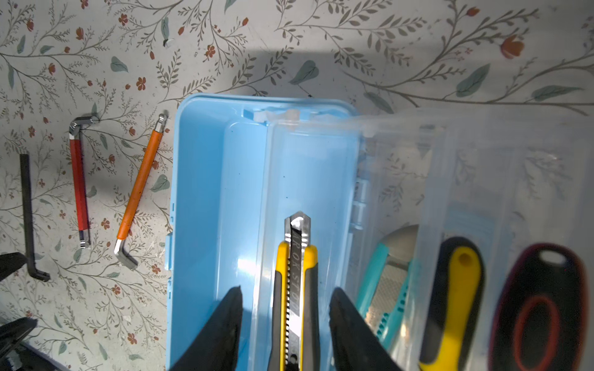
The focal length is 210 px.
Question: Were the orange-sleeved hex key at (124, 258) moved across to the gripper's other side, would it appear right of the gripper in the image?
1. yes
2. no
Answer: 1.

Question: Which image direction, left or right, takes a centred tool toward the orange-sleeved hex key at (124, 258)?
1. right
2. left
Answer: 2.

